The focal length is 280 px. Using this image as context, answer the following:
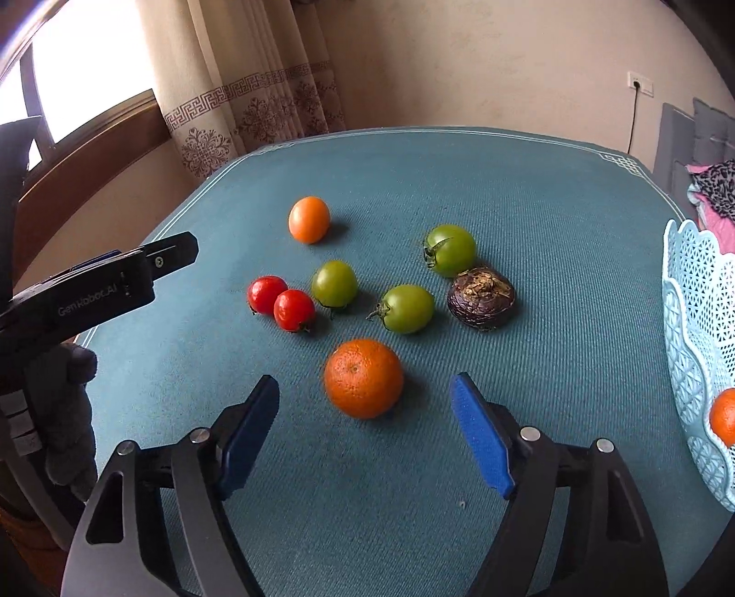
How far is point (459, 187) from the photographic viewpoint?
0.849ft

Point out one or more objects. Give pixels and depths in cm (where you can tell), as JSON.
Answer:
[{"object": "orange mandarin", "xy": [363, 378], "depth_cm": 12.2}, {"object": "orange tomato", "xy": [309, 219], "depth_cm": 22.1}, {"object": "dark purple fruit", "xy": [481, 298], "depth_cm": 14.6}, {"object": "light blue basket", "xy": [698, 349]}]

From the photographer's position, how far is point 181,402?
0.161m

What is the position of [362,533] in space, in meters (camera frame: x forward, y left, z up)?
(0.101, 0.001, -0.109)

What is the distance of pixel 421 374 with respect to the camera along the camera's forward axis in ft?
0.487

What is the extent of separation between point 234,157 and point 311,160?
1.124ft

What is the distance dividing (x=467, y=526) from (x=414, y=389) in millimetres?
79

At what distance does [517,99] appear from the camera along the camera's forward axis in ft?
2.931

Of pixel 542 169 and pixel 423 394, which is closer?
pixel 423 394

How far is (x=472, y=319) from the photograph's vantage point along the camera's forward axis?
0.489 feet

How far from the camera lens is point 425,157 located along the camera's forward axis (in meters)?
0.319

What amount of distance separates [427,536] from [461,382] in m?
0.077

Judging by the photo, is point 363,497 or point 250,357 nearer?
point 363,497

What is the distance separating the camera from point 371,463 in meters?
0.123

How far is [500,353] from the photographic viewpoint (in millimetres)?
145

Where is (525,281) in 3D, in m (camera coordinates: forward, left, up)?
(0.171, -0.110, 0.015)

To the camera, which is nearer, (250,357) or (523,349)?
(523,349)

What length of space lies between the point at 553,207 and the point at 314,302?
0.772 ft
